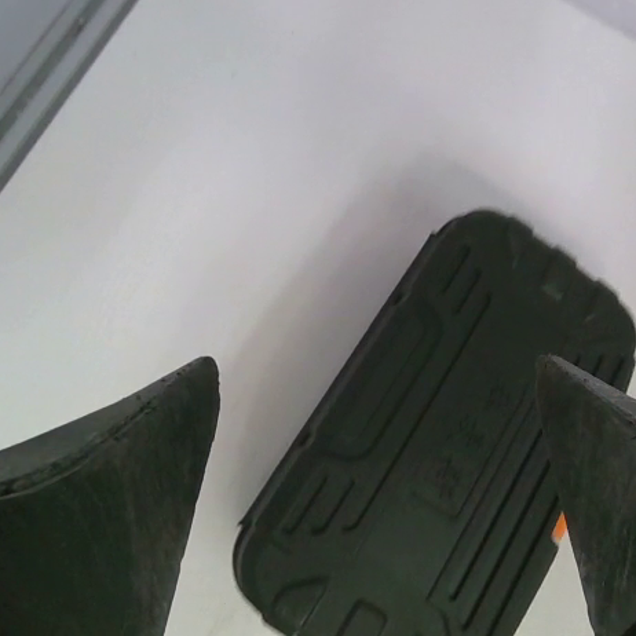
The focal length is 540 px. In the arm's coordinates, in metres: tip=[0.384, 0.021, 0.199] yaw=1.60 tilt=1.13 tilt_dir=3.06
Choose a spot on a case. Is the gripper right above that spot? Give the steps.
Case: pixel (449, 443)
Spot straight below the gripper: (326, 404)
Gap right in the image ≈ 0.061 m
Gap up in the image ≈ -0.021 m
Image right, in the arm's axes = (cos(yaw), sin(yaw)) = (cos(1.60), sin(1.60)) = (-0.029, 1.000)
Image up, in the arm's axes = (-sin(yaw), cos(yaw)) = (-1.000, -0.029)
Move = gap right × image right + gap up × image up = 0.061 × (-0.029, 1.000) + (-0.021) × (-1.000, -0.029) = (0.019, 0.062) m
New position = tip + move = (0.384, 0.021) + (0.019, 0.062) = (0.403, 0.083) m
Length of the move = √(0.019² + 0.062²) = 0.065 m
Lined up (within 0.02 m)? 0.065 ≥ 0.02, so no
